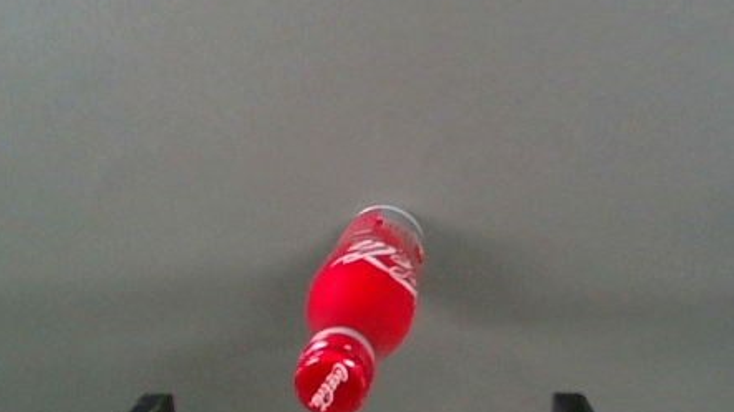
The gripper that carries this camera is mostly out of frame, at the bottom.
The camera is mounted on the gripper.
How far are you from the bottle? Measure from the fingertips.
About 12.7 cm.

